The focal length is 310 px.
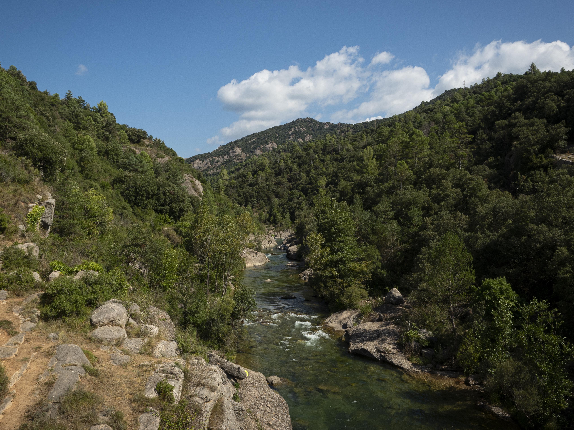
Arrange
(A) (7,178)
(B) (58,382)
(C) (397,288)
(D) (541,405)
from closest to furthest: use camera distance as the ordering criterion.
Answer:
(B) (58,382)
(D) (541,405)
(A) (7,178)
(C) (397,288)

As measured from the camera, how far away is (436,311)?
2836cm

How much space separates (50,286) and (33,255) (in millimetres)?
4351

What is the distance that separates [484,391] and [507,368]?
319cm

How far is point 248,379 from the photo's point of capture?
2055cm

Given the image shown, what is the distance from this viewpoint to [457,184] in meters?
55.3

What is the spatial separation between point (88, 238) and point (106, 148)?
4617 centimetres

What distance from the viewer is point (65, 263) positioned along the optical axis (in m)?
21.0

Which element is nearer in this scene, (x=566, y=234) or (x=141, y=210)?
(x=566, y=234)

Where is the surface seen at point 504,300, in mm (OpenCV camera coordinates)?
(14502, 5723, 21778)

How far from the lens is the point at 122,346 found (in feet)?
50.2

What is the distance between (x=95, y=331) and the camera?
604 inches

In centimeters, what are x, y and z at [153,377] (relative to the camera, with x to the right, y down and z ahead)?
(-563, 682, 1320)

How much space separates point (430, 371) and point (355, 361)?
578cm

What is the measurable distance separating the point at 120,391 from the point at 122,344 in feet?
12.0

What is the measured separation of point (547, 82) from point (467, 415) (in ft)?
262

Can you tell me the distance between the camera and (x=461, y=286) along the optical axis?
91.9 ft

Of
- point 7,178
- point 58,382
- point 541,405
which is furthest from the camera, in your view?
point 7,178

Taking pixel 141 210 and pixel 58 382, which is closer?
pixel 58 382

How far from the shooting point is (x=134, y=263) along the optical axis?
89.8ft

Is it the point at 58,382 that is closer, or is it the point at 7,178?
the point at 58,382

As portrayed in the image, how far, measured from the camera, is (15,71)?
6772cm

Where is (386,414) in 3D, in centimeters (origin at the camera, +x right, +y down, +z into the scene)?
(613, 1233, 2011)
